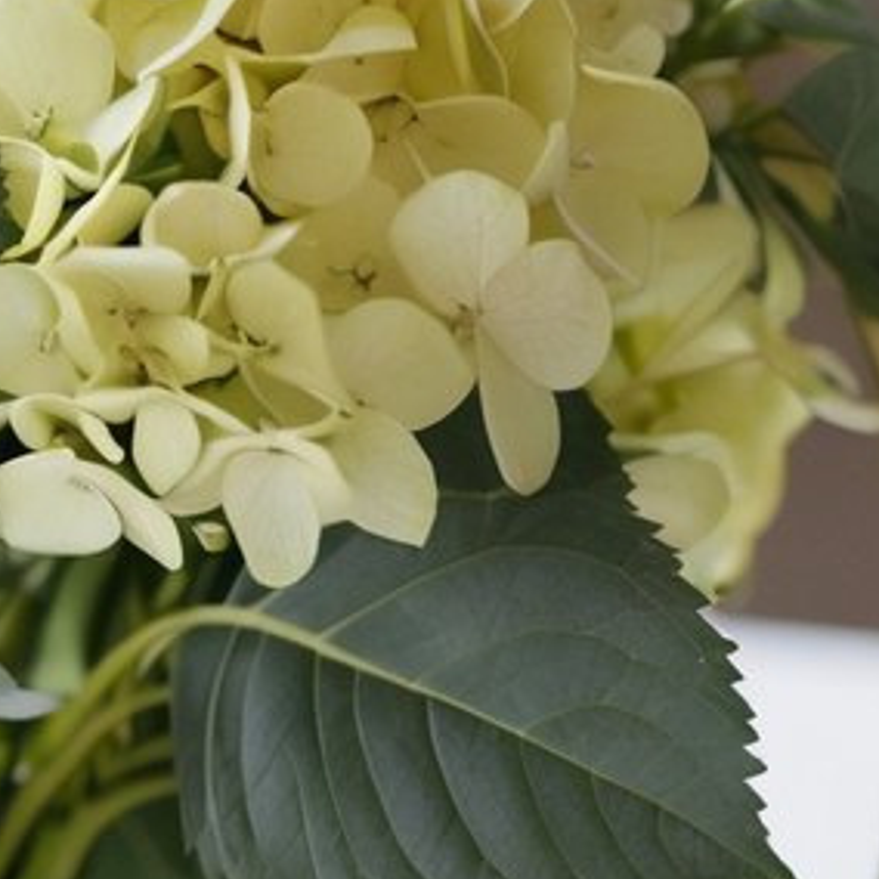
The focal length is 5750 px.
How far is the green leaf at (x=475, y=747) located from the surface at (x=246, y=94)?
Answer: A string stretched from the green leaf at (x=475, y=747) to the surface at (x=246, y=94) would measure 4.2 inches.
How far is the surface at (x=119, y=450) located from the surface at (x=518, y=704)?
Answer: A string stretched from the surface at (x=119, y=450) to the surface at (x=518, y=704) would measure 2.8 inches.
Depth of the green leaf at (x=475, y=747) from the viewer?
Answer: From the lens, the green leaf at (x=475, y=747) is about 33.3 inches away.
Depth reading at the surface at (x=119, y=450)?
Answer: The estimated depth of the surface at (x=119, y=450) from the camera is 32.5 inches.
